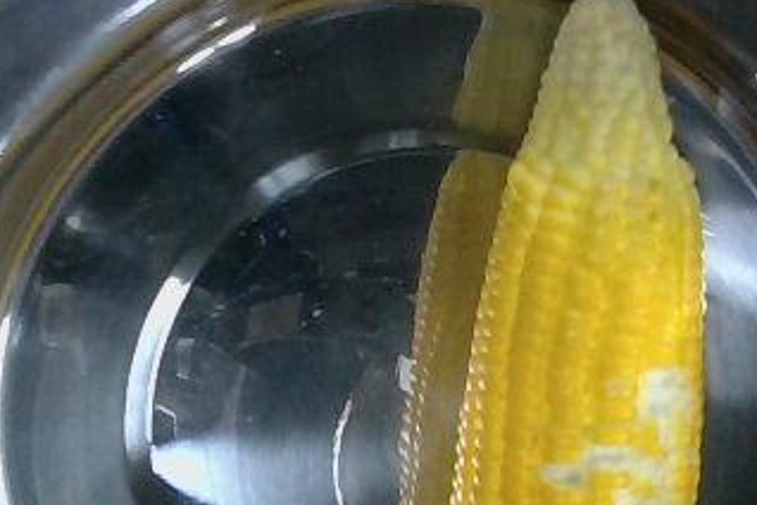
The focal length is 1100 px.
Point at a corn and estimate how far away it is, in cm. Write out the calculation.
Location: (584, 379)
Edge pixels: (461, 422), (698, 437)
Size in pixels = sqrt((698 - 461)^2 + (437 - 422)^2) = 237 px
True size ≈ 4.7 cm
Distance = focal length * true size / size in pixels = 1100 * 4.7 / 237 = 21.8 cm
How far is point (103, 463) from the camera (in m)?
0.252
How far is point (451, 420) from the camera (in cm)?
26.5
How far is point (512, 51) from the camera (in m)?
0.237
